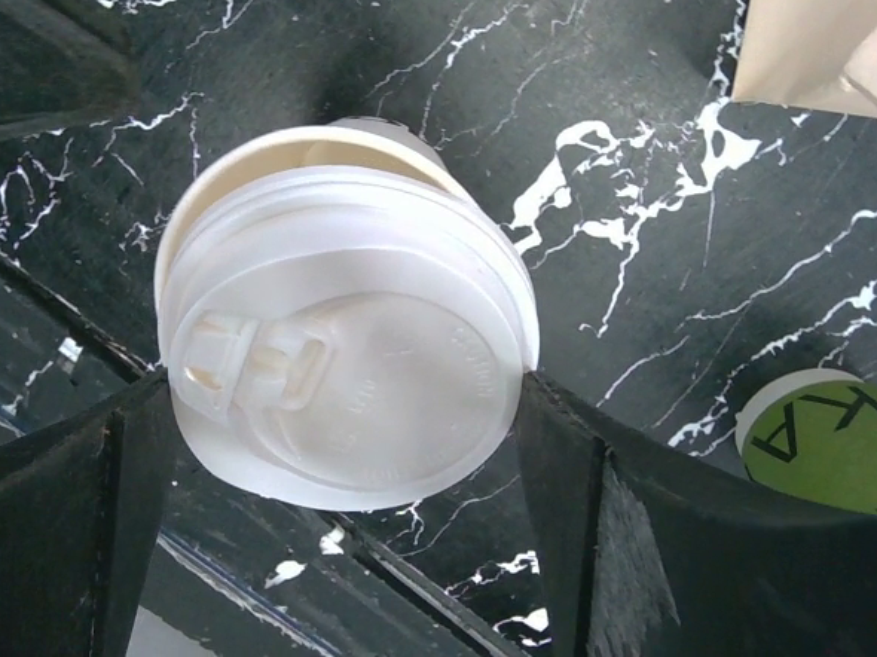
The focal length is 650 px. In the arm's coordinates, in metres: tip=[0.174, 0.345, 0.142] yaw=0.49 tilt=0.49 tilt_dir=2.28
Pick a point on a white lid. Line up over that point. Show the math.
White lid: pixel (345, 311)
Where the gripper would land: (346, 383)
Offset right in the image ≈ 0.001 m
Offset up in the image ≈ 0.022 m
Image right, in the arm's axes = (cos(yaw), sin(yaw)) = (cos(0.49), sin(0.49)) = (0.882, 0.471)
Image up, in the arm's axes = (-sin(yaw), cos(yaw)) = (-0.471, 0.882)
Move = offset right * image right + offset up * image up = 0.001 * (0.882, 0.471) + 0.022 * (-0.471, 0.882) = (-0.009, 0.020) m
New position = tip + move = (0.174, 0.345) + (-0.009, 0.020) = (0.165, 0.365) m
Length of the move = sqrt((-0.009)^2 + 0.020^2) = 0.022 m
Lined up before moving (within 0.02 m)? 0.022 >= 0.02, so no
